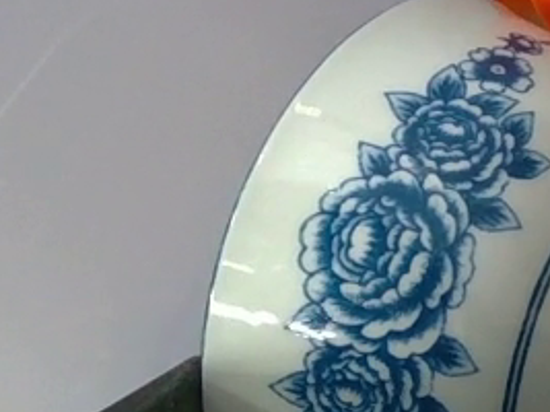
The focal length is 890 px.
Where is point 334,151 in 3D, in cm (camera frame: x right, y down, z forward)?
(0.9, -0.8, 13.2)

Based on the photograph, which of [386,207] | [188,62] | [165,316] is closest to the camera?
[386,207]

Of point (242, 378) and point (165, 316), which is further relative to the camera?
point (165, 316)

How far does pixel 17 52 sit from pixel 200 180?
8.2 cm

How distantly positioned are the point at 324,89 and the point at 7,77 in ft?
0.711

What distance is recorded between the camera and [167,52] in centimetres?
35.1

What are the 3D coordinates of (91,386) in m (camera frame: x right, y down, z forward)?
(-0.071, 0.073, 0.383)

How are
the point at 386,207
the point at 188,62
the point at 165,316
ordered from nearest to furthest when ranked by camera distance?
the point at 386,207
the point at 188,62
the point at 165,316

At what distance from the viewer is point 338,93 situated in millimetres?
137

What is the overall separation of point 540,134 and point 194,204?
25.8 centimetres

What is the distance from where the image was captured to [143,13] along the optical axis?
0.343 metres

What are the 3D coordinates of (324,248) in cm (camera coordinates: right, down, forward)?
(0.7, 0.6, 12.7)

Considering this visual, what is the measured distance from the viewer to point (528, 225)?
12.1cm

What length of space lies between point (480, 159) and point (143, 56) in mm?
241

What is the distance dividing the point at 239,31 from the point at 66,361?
14.7cm

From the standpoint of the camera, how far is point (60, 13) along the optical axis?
33.2 centimetres

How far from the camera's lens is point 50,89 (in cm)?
33.9

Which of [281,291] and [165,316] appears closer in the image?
[281,291]

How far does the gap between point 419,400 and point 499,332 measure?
15 millimetres

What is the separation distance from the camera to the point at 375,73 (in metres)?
0.138

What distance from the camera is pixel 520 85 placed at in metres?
0.132

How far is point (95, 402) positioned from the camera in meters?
0.387
